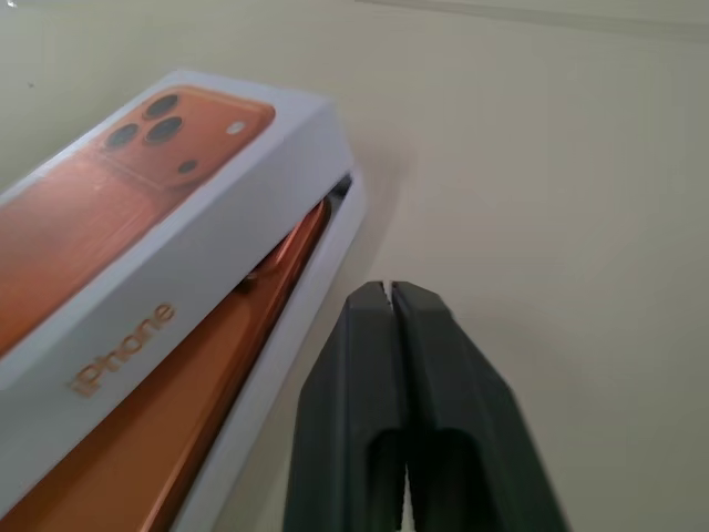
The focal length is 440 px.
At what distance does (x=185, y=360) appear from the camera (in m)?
0.120

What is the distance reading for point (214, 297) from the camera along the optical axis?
0.404 feet

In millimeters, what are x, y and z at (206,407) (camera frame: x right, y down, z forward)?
(-37, 37, 112)

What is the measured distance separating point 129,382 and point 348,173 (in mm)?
92

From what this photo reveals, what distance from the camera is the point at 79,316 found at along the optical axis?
0.330ft

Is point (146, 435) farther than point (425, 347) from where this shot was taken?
Yes

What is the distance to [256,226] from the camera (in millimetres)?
128

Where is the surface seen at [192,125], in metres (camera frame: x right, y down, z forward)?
(-0.051, -0.046, 0.142)

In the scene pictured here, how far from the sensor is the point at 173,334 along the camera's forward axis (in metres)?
0.117

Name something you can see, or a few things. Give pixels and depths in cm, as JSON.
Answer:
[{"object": "box", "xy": [290, 334], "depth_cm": 13.2}, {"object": "phone", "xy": [167, 433], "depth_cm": 11.0}]

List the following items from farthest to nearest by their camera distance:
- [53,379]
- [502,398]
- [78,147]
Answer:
[78,147]
[53,379]
[502,398]

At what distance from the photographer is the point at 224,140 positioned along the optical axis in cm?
13.2

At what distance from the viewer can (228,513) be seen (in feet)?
0.383

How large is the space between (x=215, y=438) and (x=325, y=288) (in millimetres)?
56

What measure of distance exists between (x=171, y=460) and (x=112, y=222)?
0.065m

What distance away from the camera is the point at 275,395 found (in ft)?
0.424

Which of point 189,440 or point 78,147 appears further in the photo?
point 78,147

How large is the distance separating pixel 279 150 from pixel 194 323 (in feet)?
0.179
